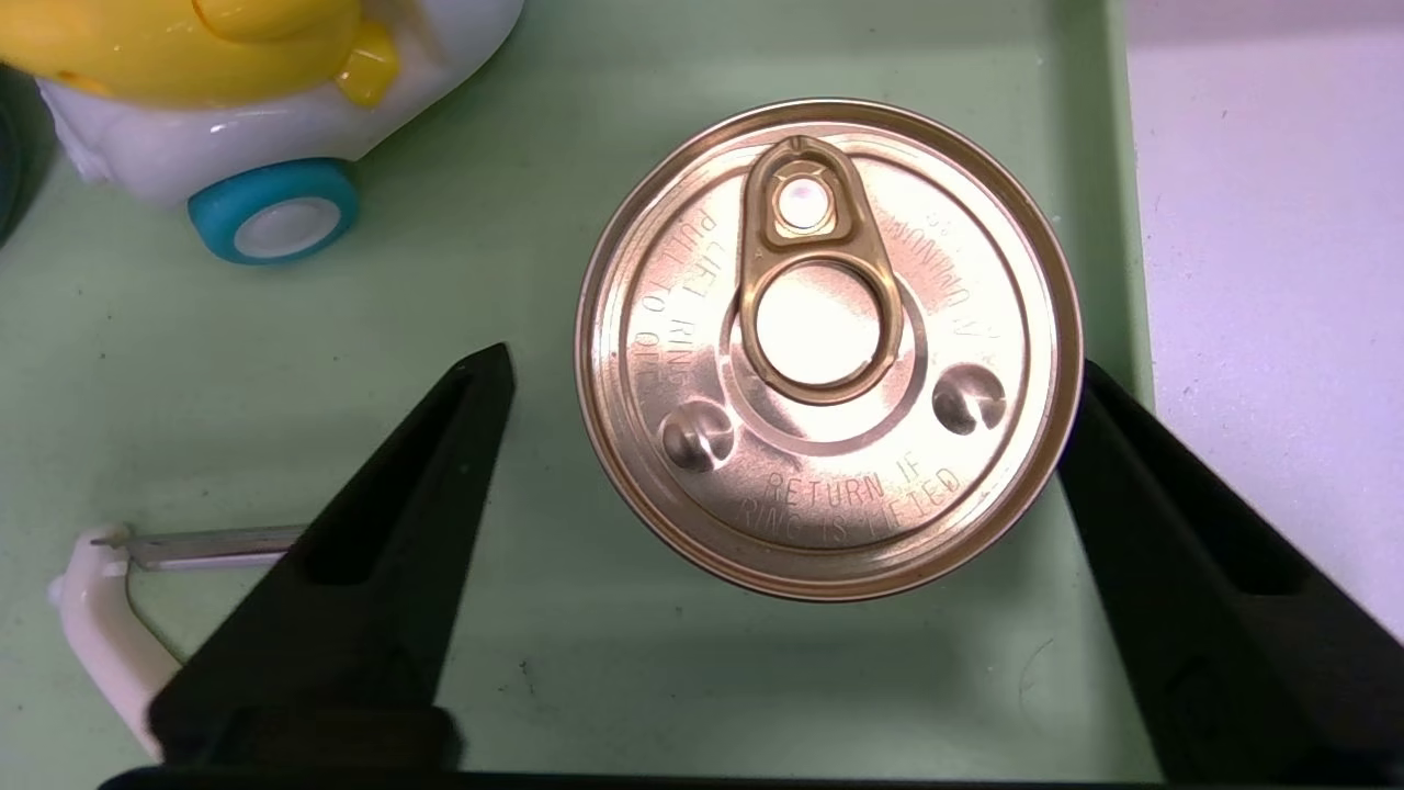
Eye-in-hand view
Prompt: Would the gold-lidded tin can go between two walls 1 inch apart?
Response: nope

Prompt: Camera distance of the gold-lidded tin can, in inches? Leave out the unit.
Response: 3.8

